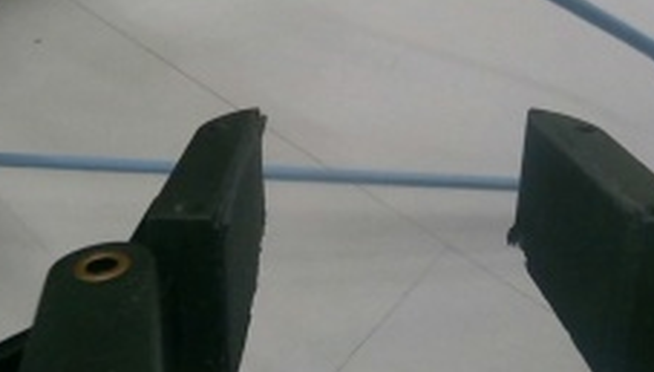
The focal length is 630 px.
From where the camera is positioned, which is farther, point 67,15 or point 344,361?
point 67,15

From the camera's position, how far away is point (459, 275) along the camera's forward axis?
0.21 metres

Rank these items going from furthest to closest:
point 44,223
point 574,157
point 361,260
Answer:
point 44,223, point 361,260, point 574,157

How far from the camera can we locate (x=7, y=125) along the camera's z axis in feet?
0.89

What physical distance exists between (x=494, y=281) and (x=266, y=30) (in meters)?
0.16

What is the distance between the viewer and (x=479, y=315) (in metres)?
0.20

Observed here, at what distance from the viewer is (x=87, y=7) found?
1.054ft

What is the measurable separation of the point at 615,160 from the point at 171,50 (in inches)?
9.68

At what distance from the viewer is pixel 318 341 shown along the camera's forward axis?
0.653ft

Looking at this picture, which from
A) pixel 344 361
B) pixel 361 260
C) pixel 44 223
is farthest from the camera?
pixel 44 223

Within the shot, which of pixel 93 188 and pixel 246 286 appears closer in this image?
pixel 246 286

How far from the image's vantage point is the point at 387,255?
0.22 meters

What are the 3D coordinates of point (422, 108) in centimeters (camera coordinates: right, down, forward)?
(3.9, -3.2, 25.7)

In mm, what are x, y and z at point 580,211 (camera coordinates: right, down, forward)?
(34, 3, 83)

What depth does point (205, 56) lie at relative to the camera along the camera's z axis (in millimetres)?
290

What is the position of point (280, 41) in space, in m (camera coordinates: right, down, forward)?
(-0.022, -0.068, 0.291)

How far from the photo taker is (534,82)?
10.25 inches

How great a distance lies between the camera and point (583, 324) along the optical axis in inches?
3.27

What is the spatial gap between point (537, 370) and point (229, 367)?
136mm

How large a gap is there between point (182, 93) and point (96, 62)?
5.3 centimetres

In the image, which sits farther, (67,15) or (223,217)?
(67,15)

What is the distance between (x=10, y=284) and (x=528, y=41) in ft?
0.75

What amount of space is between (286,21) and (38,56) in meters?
0.12
